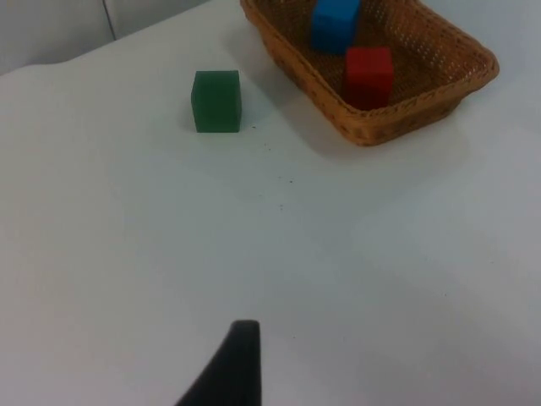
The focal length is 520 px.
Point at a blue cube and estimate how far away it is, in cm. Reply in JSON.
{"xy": [335, 17], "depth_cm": 62.8}
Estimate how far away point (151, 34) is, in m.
0.731
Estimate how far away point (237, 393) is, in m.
0.084
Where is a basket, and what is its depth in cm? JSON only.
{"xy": [442, 65], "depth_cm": 61.7}
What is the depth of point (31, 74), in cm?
67.7
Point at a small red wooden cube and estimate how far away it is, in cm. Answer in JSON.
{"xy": [368, 65], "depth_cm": 56.5}
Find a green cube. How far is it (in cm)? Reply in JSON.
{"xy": [216, 105], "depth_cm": 56.4}
